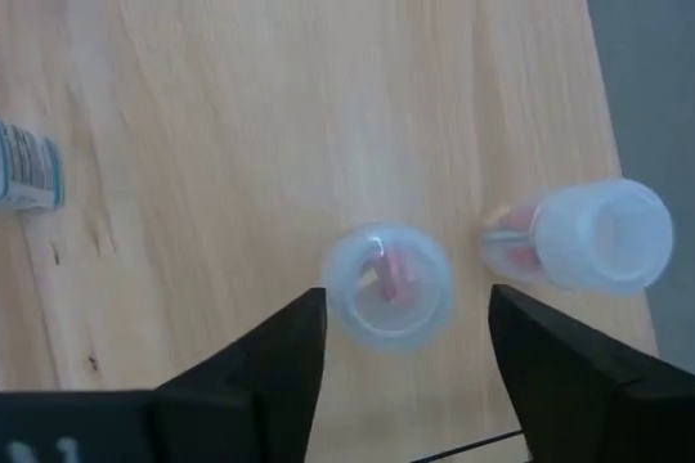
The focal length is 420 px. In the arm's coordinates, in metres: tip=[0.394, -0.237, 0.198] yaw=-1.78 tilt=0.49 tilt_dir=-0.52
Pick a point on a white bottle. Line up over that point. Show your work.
White bottle: pixel (7, 174)
Going straight down, the gripper lands at: (335, 289)
Error right in the image ≈ -0.187 m
Error up in the image ≈ 0.064 m
Image right, in the arm's axes = (cos(yaw), sin(yaw)) = (cos(-1.78), sin(-1.78)) = (-0.208, -0.978)
Image up, in the arm's axes = (-sin(yaw), cos(yaw)) = (0.978, -0.208)
Move = error right × image right + error up × image up = -0.187 × (-0.208, -0.978) + 0.064 × (0.978, -0.208) = (0.101, 0.170) m
Target = tip + move = (0.394, -0.237) + (0.101, 0.170) = (0.495, -0.067) m
Length of the move = √(0.101² + 0.170²) = 0.198 m
Lined up to begin with (within 0.02 m)? 0.198 ≥ 0.02, so no
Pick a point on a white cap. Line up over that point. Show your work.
White cap: pixel (604, 233)
Going straight down, the gripper lands at: (335, 289)
Error right in the image ≈ 0.106 m
Error up in the image ≈ 0.029 m
Image right, in the arm's axes = (cos(yaw), sin(yaw)) = (cos(-1.78), sin(-1.78)) = (-0.208, -0.978)
Image up, in the arm's axes = (-sin(yaw), cos(yaw)) = (0.978, -0.208)
Move = error right × image right + error up × image up = 0.106 × (-0.208, -0.978) + 0.029 × (0.978, -0.208) = (0.006, -0.110) m
Target = tip + move = (0.394, -0.237) + (0.006, -0.110) = (0.400, -0.347) m
Length of the move = √(0.006² + (-0.110)²) = 0.110 m
Lined up to begin with (within 0.02 m)? 0.110 ≥ 0.02, so no
